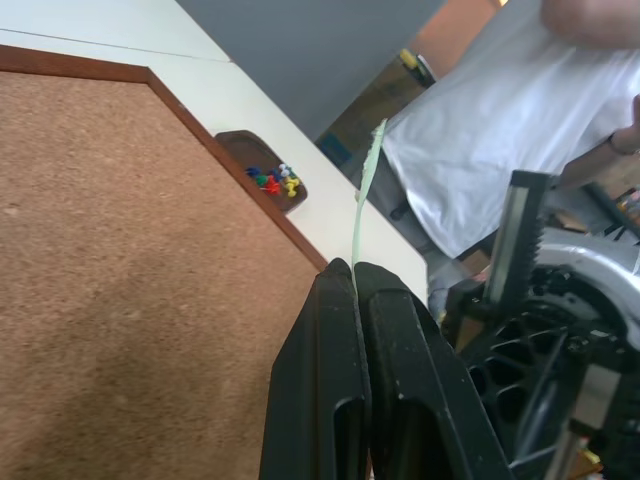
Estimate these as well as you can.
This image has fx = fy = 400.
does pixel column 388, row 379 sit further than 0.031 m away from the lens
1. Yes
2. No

1.

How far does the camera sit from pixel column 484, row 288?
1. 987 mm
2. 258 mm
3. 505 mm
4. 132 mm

4.

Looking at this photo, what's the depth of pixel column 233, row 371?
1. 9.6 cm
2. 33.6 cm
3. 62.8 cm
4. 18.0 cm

4.

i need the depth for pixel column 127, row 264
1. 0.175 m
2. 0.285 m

1.

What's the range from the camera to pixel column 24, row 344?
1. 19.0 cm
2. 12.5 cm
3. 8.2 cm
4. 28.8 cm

2.

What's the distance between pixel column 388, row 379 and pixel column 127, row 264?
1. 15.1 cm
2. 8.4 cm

1.

